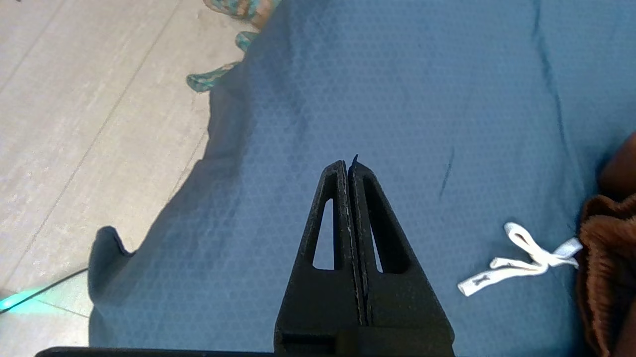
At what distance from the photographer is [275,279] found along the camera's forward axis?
23.5cm

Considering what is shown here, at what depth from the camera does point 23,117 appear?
67.3 centimetres

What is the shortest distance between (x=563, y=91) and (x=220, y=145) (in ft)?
1.123

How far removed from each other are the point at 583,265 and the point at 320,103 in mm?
296

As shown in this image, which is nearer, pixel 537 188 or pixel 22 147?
pixel 537 188

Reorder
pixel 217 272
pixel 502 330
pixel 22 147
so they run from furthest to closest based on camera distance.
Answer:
pixel 22 147 → pixel 502 330 → pixel 217 272

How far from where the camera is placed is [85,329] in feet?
2.346

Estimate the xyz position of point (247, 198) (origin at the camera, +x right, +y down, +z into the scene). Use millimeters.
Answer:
(-49, 10, 236)

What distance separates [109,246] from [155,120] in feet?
1.556

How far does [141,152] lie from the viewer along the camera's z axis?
743 millimetres

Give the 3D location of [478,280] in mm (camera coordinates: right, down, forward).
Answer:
(144, 84, 280)

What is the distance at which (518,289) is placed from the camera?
29.7 cm

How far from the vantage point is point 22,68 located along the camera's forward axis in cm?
67.4

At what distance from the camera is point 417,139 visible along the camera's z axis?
26.8 centimetres

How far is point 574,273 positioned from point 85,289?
0.878m

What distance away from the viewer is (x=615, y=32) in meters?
0.345

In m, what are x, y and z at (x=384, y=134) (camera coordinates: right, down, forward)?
(0.056, -0.041, 0.260)

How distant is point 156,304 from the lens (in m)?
0.235

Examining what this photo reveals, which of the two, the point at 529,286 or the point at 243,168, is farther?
the point at 529,286

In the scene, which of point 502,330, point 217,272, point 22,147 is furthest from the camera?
point 22,147

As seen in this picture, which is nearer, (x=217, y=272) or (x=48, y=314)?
(x=217, y=272)

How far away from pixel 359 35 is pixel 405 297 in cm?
23.7

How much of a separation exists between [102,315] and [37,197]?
0.610 m
